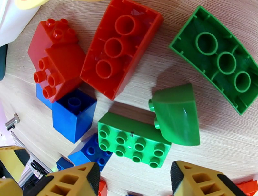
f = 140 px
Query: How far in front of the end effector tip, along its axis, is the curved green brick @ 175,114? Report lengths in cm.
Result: 0.6
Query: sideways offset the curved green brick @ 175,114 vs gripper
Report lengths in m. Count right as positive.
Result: +0.022
